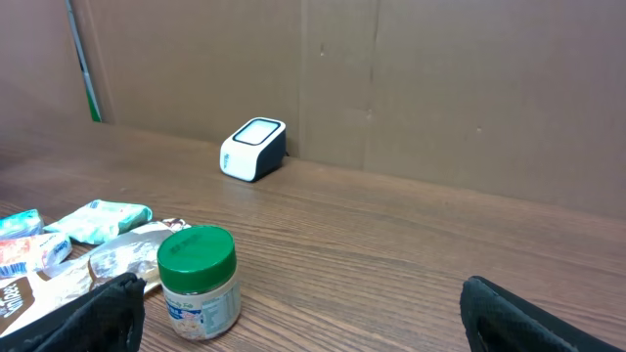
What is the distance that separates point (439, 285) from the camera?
35.8 centimetres

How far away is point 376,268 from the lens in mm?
381

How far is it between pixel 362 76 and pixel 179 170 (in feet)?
1.304

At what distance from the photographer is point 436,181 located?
600mm

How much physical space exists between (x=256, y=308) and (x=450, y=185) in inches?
16.98

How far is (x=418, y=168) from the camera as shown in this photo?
0.604 meters

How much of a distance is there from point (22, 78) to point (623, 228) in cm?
134.8

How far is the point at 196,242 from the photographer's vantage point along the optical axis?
286 millimetres

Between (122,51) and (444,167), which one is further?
(122,51)

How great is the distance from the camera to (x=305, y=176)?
61.6 cm

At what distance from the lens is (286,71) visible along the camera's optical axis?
64.7 centimetres

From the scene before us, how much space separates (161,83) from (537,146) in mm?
839

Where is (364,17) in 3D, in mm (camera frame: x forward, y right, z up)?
(546, 94, 272)

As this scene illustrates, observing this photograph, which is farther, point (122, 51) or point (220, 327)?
point (122, 51)

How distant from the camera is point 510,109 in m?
0.507

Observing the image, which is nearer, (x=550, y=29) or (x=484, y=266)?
(x=484, y=266)

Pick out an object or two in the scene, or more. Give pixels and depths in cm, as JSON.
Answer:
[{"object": "green-lidded jar", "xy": [198, 285], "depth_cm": 25.6}]

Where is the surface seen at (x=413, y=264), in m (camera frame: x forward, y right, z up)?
(0.388, 0.126, -0.110)
